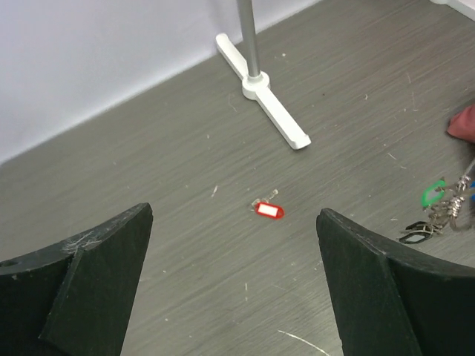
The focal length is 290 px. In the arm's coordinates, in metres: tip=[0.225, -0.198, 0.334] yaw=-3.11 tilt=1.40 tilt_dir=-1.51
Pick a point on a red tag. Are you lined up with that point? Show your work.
Red tag: pixel (266, 209)
Going straight down, the gripper lands at: (276, 297)
Offset right in the picture ≈ -0.009 m
Offset up in the picture ≈ 0.137 m
Picture right, in the arm's axes = (cos(yaw), sin(yaw)) = (cos(-3.11), sin(-3.11)) = (-1.000, -0.032)
Picture up, in the arm's axes = (-sin(yaw), cos(yaw)) = (0.032, -1.000)
Move = offset right * picture right + offset up * picture up = -0.009 * (-1.000, -0.032) + 0.137 * (0.032, -1.000) = (0.013, -0.137) m
New position = tip + move = (0.225, -0.198) + (0.013, -0.137) = (0.238, -0.335) m
Distance to move = sqrt(0.013^2 + (-0.137)^2) = 0.138 m
Lined up (within 0.02 m)? 0.138 >= 0.02, so no
